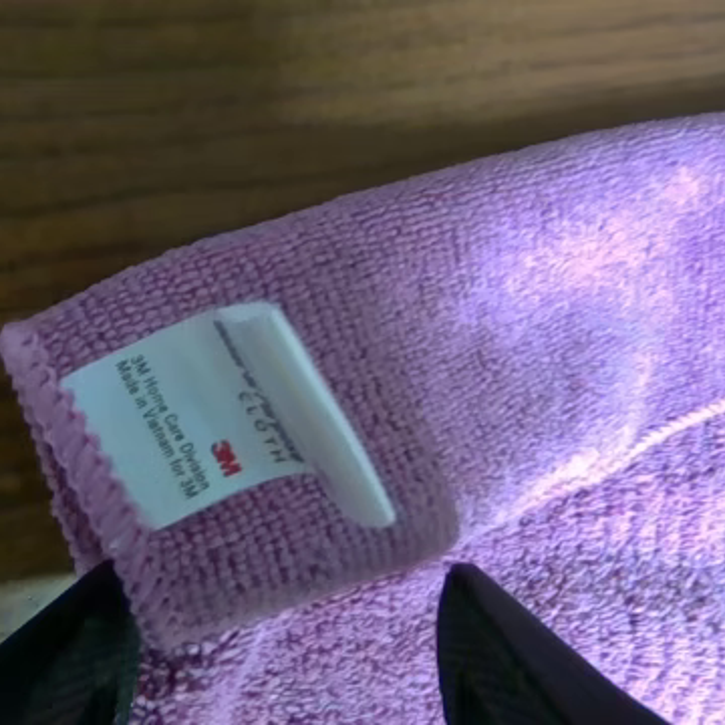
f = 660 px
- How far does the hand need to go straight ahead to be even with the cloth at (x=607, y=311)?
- 4.5 centimeters
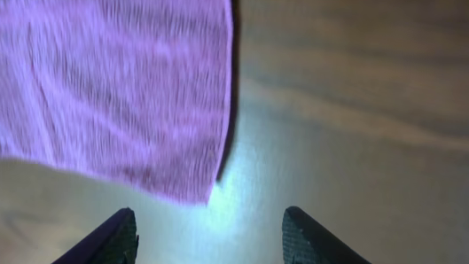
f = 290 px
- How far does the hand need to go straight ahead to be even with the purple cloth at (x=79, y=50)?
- 15.3 centimeters
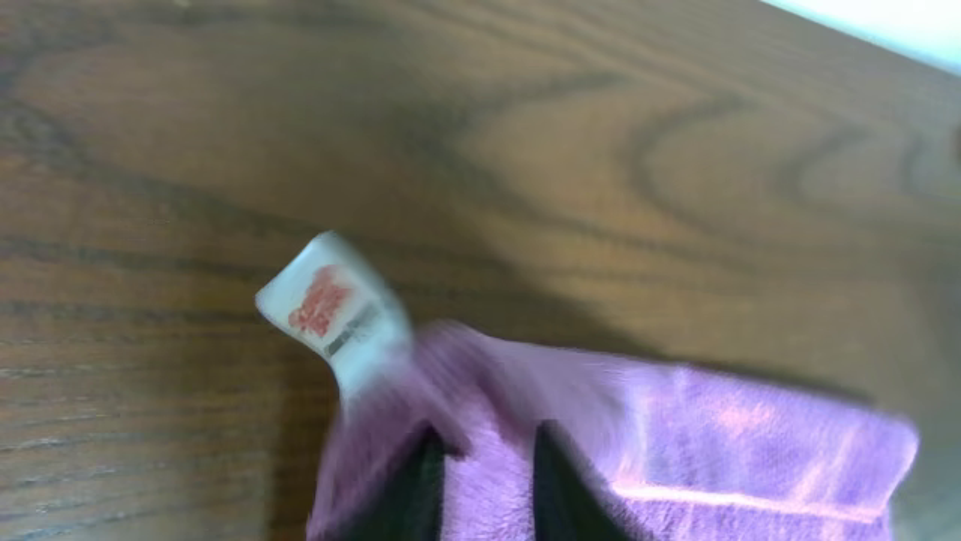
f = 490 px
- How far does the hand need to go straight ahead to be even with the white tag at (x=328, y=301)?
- 5.1 centimeters
